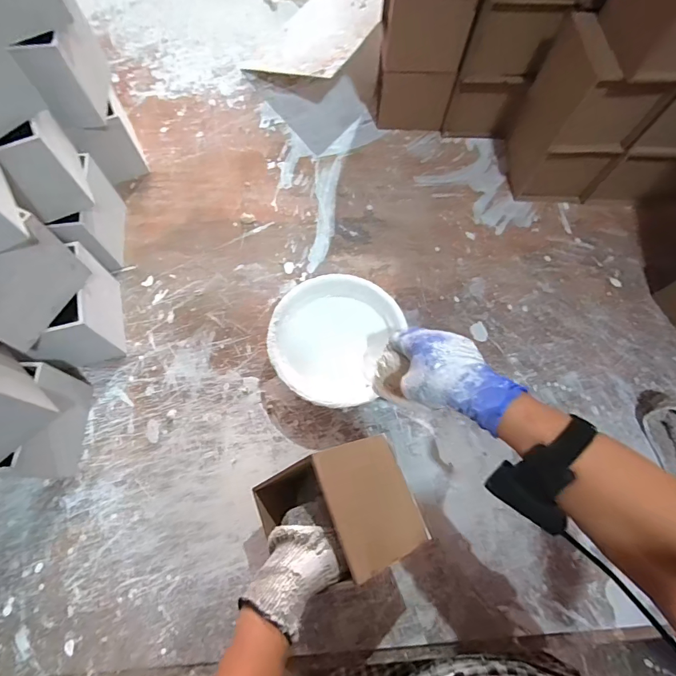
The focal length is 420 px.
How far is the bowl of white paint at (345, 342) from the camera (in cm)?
55.2
